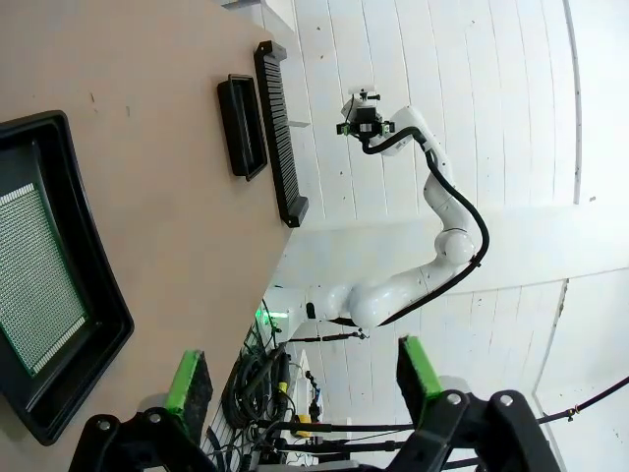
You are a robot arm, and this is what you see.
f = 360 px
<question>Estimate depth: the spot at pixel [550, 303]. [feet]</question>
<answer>6.8 ft.</answer>
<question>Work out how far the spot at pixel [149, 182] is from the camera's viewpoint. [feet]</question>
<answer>1.2 ft.</answer>
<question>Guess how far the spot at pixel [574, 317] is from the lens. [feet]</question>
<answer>6.9 ft.</answer>
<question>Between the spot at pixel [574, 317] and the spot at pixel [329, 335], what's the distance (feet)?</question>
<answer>6.1 ft.</answer>
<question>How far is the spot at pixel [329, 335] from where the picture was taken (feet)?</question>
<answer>7.7 ft.</answer>
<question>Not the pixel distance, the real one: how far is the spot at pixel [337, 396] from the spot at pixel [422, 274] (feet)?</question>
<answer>6.5 ft.</answer>
